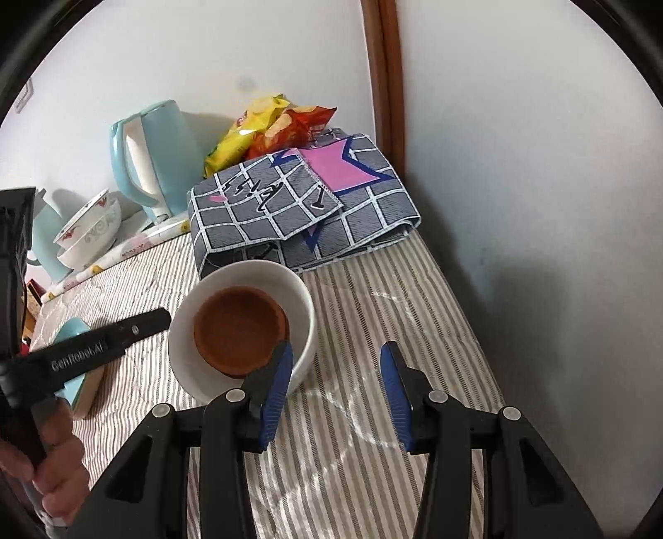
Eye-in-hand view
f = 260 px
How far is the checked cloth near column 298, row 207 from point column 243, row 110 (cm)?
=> roughly 31.2 centimetres
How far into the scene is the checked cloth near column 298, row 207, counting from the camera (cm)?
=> roughly 28.4 centimetres
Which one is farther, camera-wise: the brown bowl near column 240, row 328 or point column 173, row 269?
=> point column 173, row 269
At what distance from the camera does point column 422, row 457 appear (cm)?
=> roughly 15.0 centimetres
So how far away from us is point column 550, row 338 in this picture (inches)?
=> roughly 8.7 inches
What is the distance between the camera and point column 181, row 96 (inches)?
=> roughly 13.0 inches
